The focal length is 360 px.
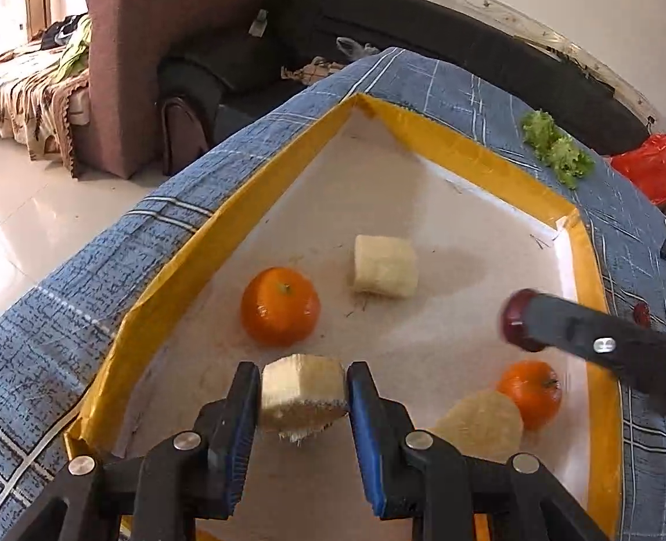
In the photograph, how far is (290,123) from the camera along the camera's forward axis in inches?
11.39

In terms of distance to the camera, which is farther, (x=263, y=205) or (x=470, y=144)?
(x=470, y=144)

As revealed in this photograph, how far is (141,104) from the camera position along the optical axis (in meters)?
1.068

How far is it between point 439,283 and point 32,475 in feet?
0.770

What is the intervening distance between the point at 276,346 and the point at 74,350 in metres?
0.092

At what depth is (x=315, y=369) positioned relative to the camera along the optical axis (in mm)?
106

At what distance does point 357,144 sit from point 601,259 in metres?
0.287

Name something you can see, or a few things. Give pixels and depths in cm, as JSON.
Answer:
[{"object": "brown armchair", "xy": [166, 34], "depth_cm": 94.5}, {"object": "pale banana chunk", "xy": [303, 392], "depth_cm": 9.9}, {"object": "yellow-rimmed tray", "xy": [213, 237], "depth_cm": 15.2}]

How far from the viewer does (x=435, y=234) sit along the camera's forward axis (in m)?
0.247

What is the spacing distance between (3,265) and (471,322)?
146.8 centimetres

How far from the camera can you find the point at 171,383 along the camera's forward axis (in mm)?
134

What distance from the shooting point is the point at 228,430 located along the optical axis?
8.1 cm

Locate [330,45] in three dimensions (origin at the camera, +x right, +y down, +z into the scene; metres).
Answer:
(0.006, -0.916, 1.249)

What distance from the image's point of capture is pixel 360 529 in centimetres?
11.7

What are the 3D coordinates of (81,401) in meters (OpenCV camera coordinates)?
(-0.100, 0.053, 0.110)

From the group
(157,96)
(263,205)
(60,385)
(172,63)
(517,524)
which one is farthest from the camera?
(157,96)

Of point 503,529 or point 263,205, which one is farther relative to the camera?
point 263,205

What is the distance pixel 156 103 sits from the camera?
112.9 centimetres
